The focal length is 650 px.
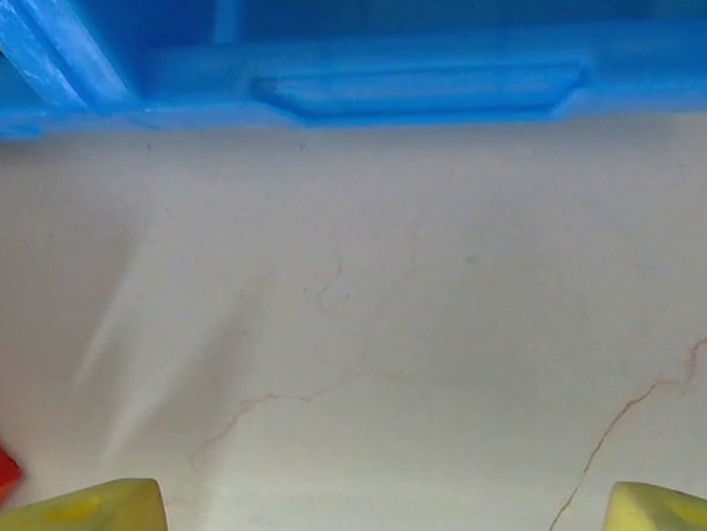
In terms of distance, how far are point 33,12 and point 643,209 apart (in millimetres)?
162

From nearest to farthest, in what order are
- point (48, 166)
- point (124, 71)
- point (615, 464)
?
point (124, 71)
point (615, 464)
point (48, 166)

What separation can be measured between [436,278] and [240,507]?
0.333ft

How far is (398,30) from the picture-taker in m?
0.19

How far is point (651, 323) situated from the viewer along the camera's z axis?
0.612 ft

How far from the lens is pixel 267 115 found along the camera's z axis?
16.5 centimetres

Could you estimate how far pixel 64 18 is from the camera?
0.13m

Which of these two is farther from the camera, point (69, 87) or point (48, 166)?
point (48, 166)

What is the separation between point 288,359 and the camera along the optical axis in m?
0.21

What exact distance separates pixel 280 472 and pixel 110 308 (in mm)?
80

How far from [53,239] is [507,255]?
153 mm

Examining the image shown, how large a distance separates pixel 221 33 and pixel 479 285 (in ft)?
0.36

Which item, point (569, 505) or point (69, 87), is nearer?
point (69, 87)

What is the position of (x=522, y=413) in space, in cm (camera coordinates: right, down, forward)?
(5.2, 4.5, 19.6)

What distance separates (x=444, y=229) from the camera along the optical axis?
19.8 centimetres

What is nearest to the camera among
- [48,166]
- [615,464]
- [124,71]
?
[124,71]

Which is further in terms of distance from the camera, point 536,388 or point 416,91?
point 536,388

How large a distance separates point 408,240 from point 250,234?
51 millimetres

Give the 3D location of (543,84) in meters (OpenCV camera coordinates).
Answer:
(0.042, -0.040, 0.142)

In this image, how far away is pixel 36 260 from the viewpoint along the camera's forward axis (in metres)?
0.23

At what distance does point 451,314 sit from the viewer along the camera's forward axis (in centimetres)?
19.9

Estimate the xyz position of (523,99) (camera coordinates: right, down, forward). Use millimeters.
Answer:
(40, -39, 152)

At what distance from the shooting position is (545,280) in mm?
192
